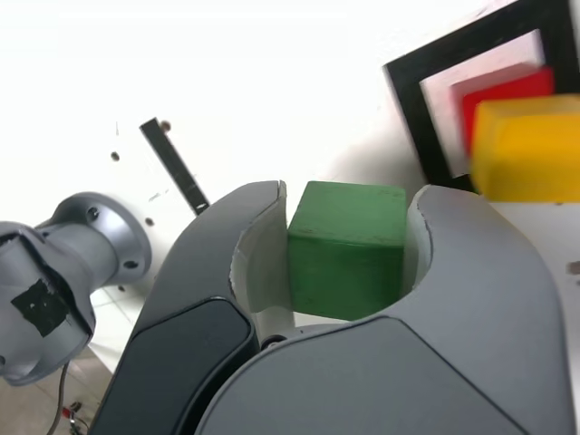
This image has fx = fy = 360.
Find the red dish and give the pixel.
No red dish in view, so I can't say.
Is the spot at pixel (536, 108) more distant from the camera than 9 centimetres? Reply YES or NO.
YES
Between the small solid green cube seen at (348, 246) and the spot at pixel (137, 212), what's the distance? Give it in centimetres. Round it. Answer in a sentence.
The distance of the small solid green cube seen at (348, 246) from the spot at pixel (137, 212) is about 28 centimetres.
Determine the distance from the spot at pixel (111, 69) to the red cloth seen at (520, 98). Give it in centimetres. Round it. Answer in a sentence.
I can't spot any red cloth.
